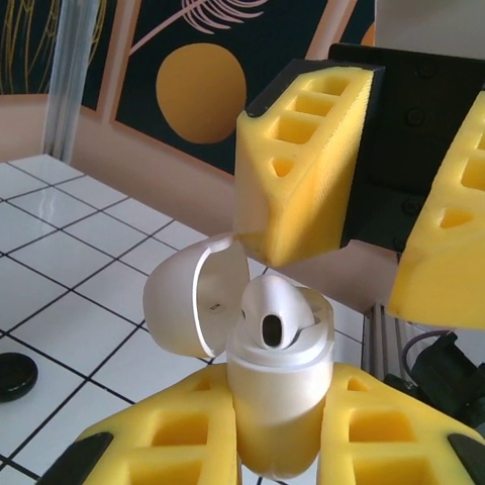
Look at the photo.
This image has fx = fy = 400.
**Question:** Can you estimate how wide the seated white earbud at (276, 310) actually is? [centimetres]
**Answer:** 1.2 cm

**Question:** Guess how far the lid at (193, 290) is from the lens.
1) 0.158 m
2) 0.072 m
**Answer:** 2)

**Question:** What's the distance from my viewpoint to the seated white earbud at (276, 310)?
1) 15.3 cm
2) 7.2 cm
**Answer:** 2)

